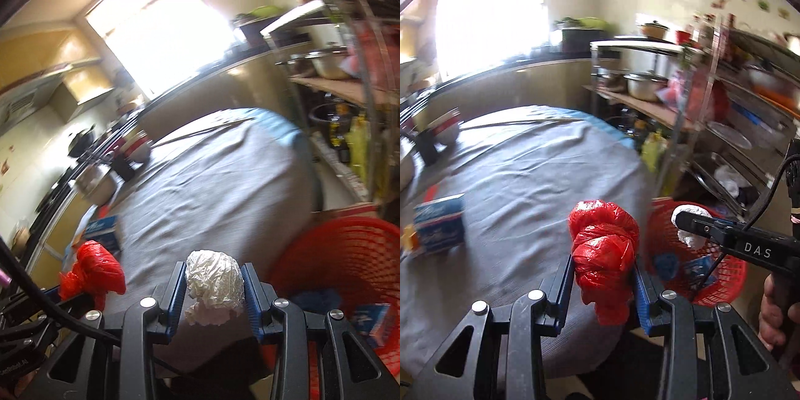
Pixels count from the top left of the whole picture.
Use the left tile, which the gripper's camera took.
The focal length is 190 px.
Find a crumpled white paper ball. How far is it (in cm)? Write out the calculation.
Location: (214, 281)
Endpoints: (186, 288), (244, 288)
Apparent size = 244 - 186 = 58 px
Real size ≈ 3.2 cm
Depth = focal length · real size / apparent size = 190 · 3.2 / 58 = 10.5 cm
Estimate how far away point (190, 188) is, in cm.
37.5
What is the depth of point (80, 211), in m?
0.804
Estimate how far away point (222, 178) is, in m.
0.341
